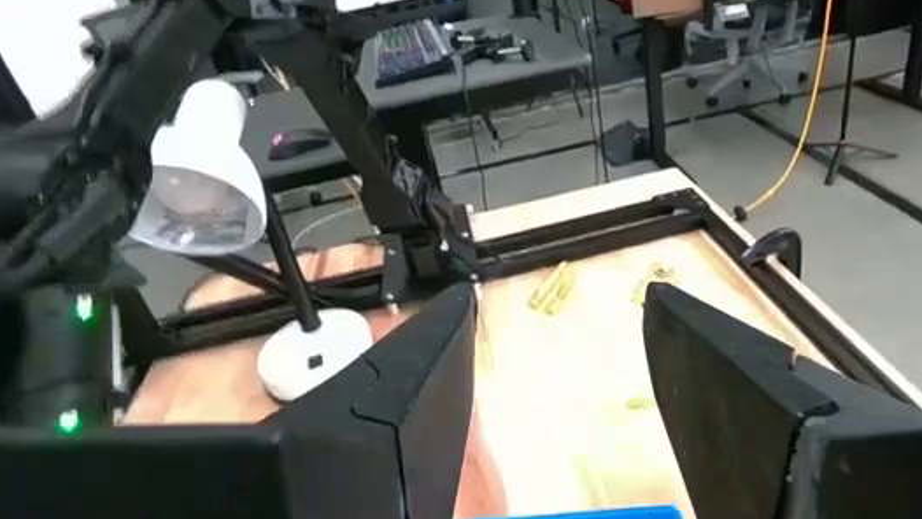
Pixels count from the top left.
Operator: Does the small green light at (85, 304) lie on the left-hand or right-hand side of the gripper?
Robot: Left.
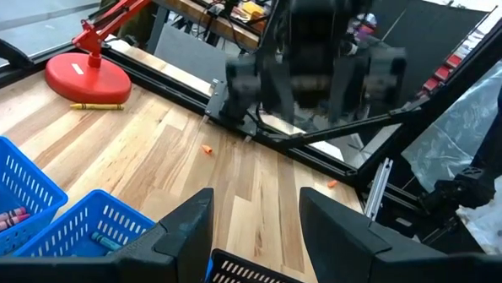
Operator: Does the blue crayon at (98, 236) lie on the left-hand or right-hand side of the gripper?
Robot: Left.
